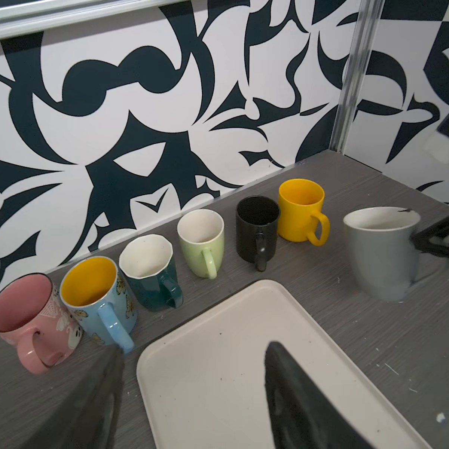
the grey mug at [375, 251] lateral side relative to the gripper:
right
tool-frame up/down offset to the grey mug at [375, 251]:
down 3.6 inches
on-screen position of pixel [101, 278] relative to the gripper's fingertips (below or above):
above
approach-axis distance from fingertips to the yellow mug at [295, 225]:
14.2 inches
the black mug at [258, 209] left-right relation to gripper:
right
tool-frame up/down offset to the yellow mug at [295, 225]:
down 5.8 inches
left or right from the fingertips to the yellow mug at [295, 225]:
right
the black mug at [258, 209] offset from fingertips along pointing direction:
15.4 inches
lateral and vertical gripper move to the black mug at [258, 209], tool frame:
right 5.5 inches, then down 5.1 inches
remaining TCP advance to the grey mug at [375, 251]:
7.8 inches
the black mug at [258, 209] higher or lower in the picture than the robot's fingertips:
higher
